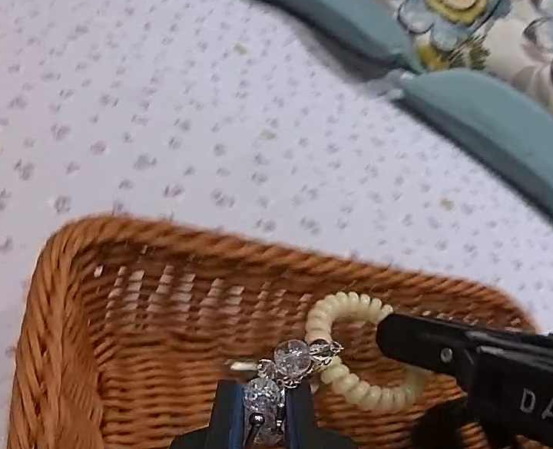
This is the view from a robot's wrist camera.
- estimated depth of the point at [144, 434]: 18 cm
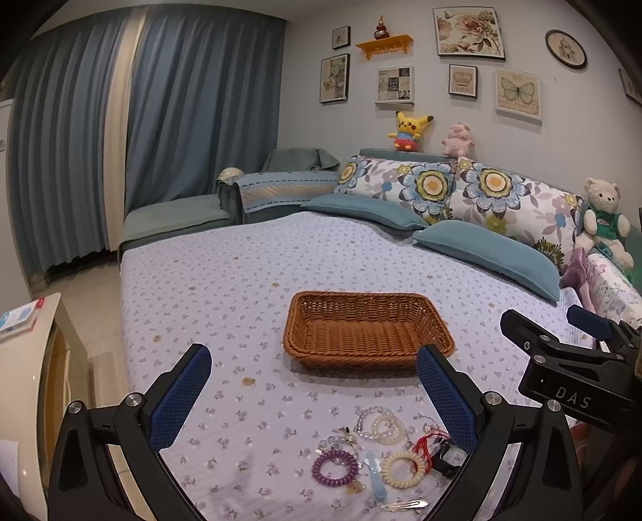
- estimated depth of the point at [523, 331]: 11 cm
